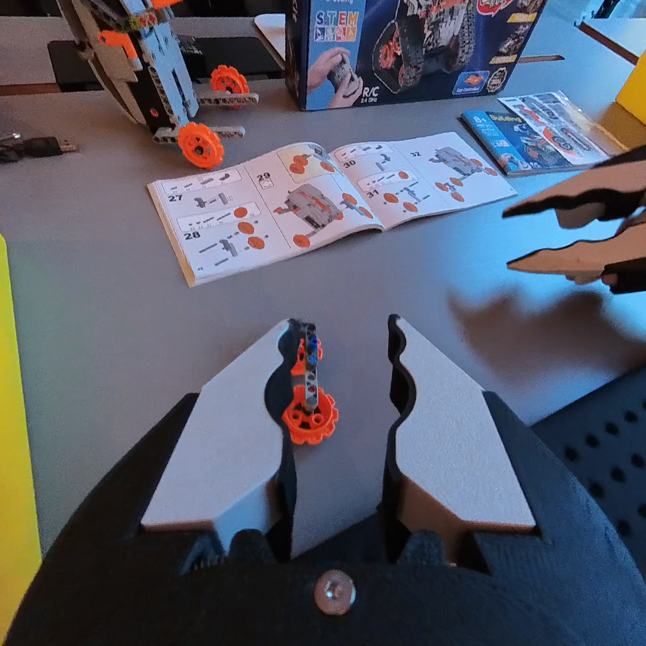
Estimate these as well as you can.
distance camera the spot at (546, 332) 28.7 centimetres
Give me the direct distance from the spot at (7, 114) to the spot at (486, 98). 57.7 centimetres
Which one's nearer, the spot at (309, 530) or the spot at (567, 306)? the spot at (309, 530)
